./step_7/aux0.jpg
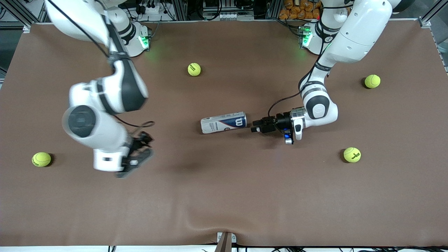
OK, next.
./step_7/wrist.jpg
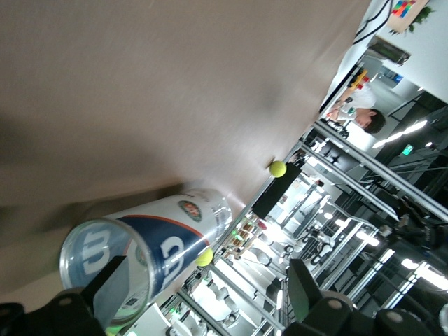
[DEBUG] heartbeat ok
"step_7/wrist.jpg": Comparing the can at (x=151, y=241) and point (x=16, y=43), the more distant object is the can at (x=151, y=241).
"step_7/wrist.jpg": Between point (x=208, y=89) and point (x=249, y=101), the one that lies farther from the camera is point (x=249, y=101).
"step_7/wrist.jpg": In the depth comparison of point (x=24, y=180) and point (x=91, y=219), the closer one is point (x=24, y=180).
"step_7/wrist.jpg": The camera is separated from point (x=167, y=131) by 8.5 inches.
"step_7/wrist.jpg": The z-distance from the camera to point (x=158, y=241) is 7.6 inches.
